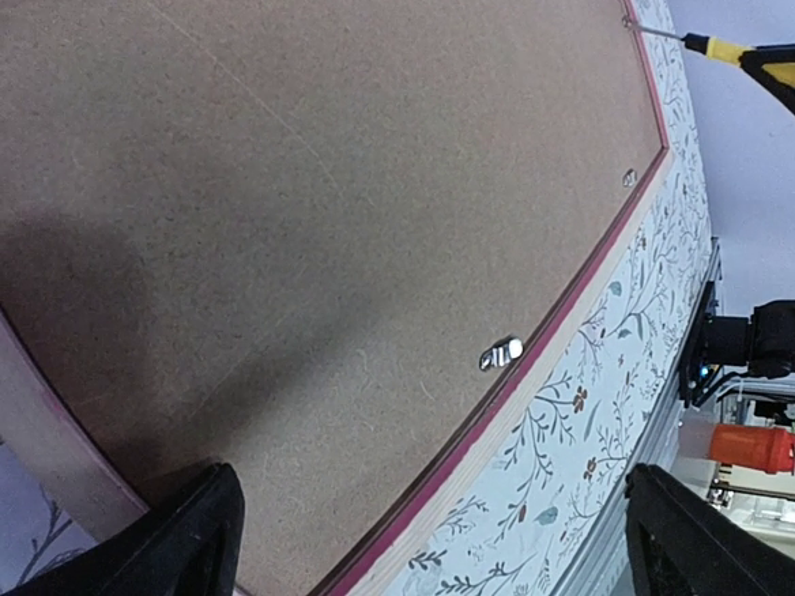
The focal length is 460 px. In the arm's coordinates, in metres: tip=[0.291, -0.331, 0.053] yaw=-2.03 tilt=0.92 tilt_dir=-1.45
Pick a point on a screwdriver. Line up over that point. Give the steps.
Screwdriver: pixel (794, 75)
Spot straight below the gripper: (330, 450)
Error right in the image ≈ 0.272 m
Error up in the image ≈ 0.180 m
Image right, in the arm's axes = (cos(yaw), sin(yaw)) = (cos(-2.03), sin(-2.03)) = (-0.443, -0.896)
Image up, in the arm's axes = (-sin(yaw), cos(yaw)) = (0.896, -0.443)
Move = error right × image right + error up × image up = 0.272 × (-0.443, -0.896) + 0.180 × (0.896, -0.443) = (0.041, -0.323) m
Target = tip + move = (0.291, -0.331) + (0.041, -0.323) = (0.332, -0.654) m
Length of the move = √(0.041² + (-0.323)²) = 0.326 m
Lined up to begin with (within 0.02 m)? 0.326 ≥ 0.02, so no
